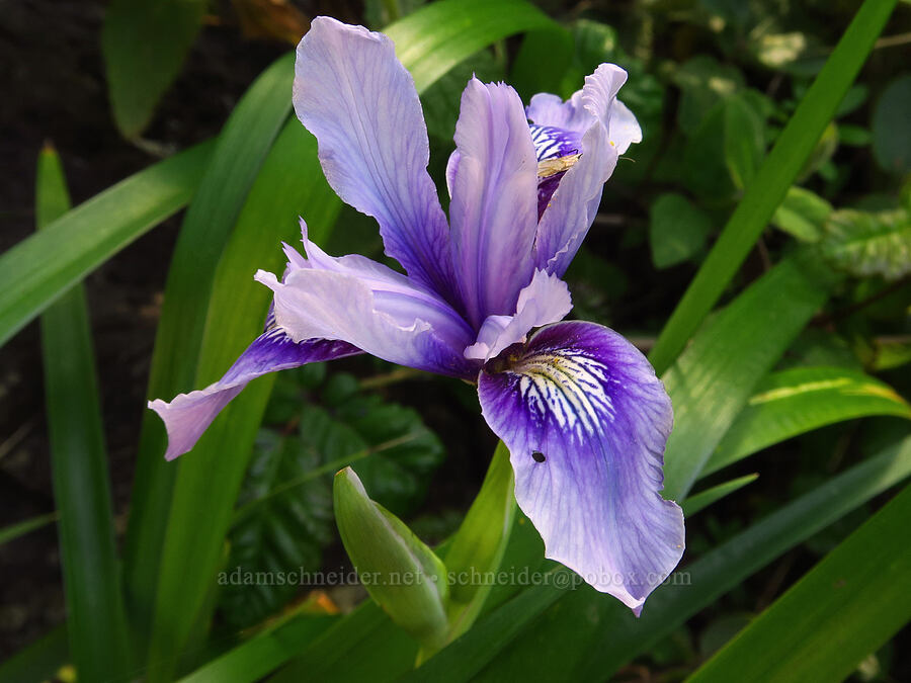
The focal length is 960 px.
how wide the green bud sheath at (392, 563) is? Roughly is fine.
13 millimetres

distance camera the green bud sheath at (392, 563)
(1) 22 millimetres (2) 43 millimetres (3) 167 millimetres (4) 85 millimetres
(3) 167 millimetres

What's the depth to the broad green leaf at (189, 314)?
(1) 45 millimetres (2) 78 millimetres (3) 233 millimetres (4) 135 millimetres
(3) 233 millimetres

